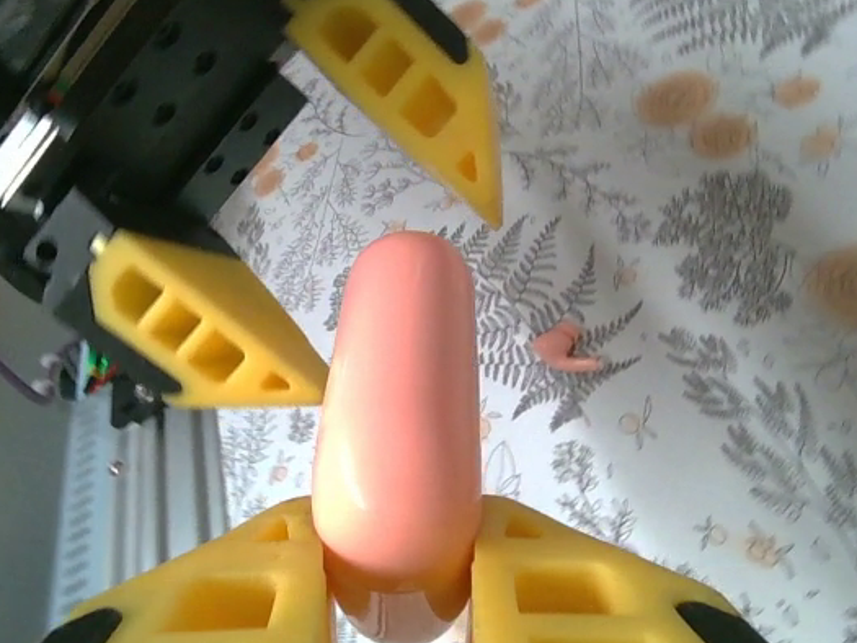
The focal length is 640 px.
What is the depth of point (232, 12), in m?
0.151
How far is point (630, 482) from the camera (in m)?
0.249
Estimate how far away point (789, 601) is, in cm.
20.4
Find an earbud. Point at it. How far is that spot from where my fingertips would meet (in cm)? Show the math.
Where the fingertips would meet: at (396, 534), depth ≈ 9.3 cm
Earbud: at (563, 345), depth ≈ 28.8 cm
Ahead = object depth - fingertip depth = 28.8 - 9.3 = 19.5 cm
Right of the fingertips ≈ 7.8 cm
Down from the fingertips ≈ -1.1 cm
Straight-line distance = √(ahead² + right² + down²) = √(19.5² + 7.8² + (-1.1)²) = 21.0 cm
